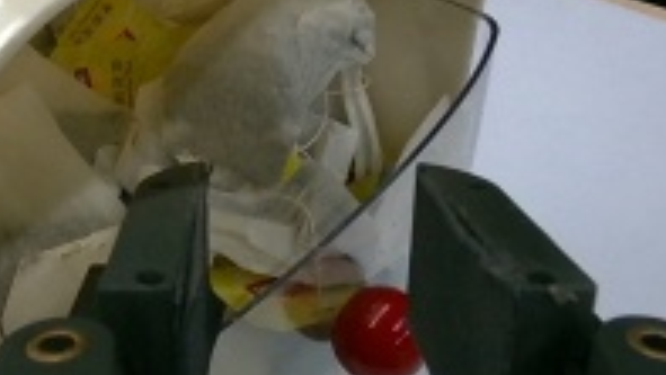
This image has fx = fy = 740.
[request] What's the distance to pixel (265, 11) from the camera position?
[reply] 14.8 centimetres.
[request] Any red knob in view?
[reply] Yes.
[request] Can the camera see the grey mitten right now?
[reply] No.
